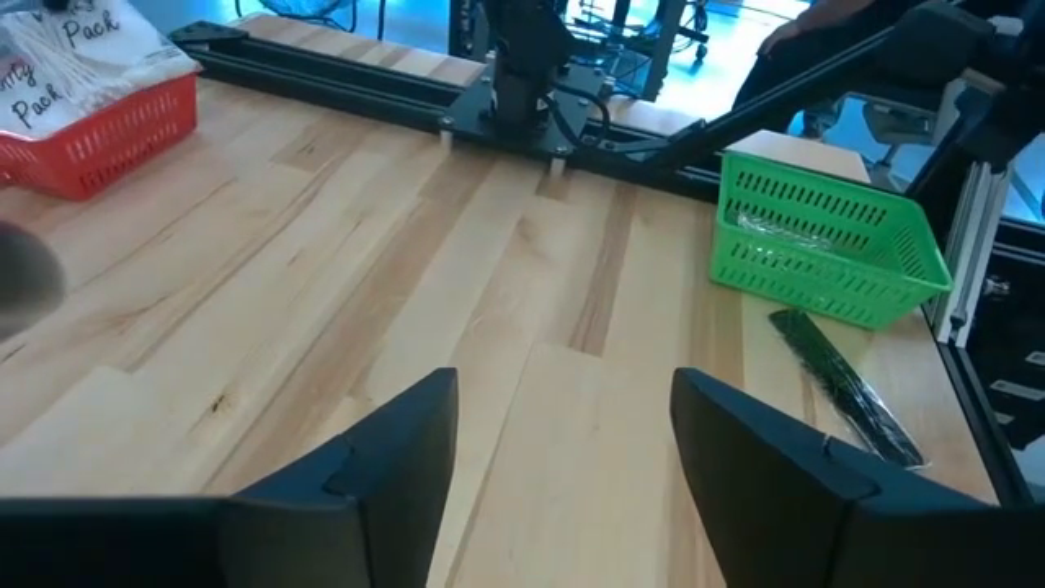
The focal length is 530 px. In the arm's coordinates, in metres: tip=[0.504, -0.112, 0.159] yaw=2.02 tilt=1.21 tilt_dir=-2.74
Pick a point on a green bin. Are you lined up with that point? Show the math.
Green bin: at (825, 237)
Spot straight below the gripper: below the image
Error right in the image: about 0.259 m
Error up in the image: about 0.298 m
Image right, in the arm's axes = (cos(yaw), sin(yaw)) = (cos(2.02), sin(2.02)) = (-0.434, 0.901)
Image up, in the arm's axes = (-sin(yaw), cos(yaw)) = (-0.901, -0.434)
Move = error right * image right + error up * image up = 0.259 * (-0.434, 0.901) + 0.298 * (-0.901, -0.434) = (-0.381, 0.104) m
New position = tip + move = (0.504, -0.112) + (-0.381, 0.104) = (0.123, -0.008) m
Distance to move = sqrt((-0.381)^2 + 0.104^2) = 0.395 m
Lined up (within 0.02 m)? 0.395 >= 0.02, so no
